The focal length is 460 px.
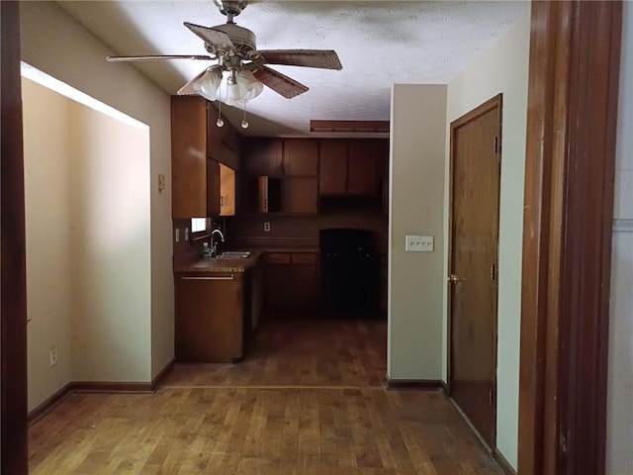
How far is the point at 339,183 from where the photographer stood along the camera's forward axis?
252 inches

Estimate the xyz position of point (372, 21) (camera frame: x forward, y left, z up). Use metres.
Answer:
(2.34, -0.28, 1.09)

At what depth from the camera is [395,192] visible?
3.58 m

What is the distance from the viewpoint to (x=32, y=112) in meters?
2.97

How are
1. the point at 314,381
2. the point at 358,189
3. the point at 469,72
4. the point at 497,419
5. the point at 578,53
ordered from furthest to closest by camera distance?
the point at 358,189
the point at 314,381
the point at 469,72
the point at 497,419
the point at 578,53

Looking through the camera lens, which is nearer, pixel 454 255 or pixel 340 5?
pixel 340 5

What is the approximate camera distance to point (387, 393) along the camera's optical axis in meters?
3.59

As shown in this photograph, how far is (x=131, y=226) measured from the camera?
3.47 metres

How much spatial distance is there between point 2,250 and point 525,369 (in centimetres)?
92

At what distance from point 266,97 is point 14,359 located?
3.51 meters

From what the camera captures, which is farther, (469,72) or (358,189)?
(358,189)

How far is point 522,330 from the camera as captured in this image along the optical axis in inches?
32.9

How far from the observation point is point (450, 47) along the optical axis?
8.92 feet

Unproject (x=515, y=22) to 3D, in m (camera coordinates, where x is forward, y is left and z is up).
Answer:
(2.35, -1.01, 1.09)

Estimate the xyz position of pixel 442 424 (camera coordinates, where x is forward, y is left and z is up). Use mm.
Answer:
(3076, -834, -1234)

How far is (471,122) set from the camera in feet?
10.0

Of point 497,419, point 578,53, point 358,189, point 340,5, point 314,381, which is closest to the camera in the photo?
point 578,53

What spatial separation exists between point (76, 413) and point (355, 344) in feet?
8.87

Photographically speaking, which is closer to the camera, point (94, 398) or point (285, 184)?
point (94, 398)

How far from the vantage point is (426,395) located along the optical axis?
3549 mm

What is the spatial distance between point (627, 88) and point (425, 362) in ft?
10.6

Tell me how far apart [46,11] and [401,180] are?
245 centimetres

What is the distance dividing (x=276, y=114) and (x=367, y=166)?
197 cm
